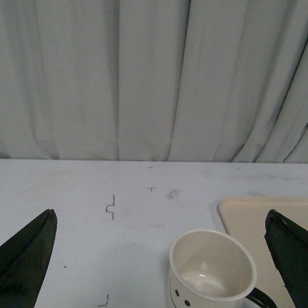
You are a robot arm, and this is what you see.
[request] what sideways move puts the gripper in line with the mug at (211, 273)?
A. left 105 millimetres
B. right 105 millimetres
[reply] B. right 105 millimetres
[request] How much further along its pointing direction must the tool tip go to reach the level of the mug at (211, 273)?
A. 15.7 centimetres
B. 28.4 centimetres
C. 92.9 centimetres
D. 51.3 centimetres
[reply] A. 15.7 centimetres
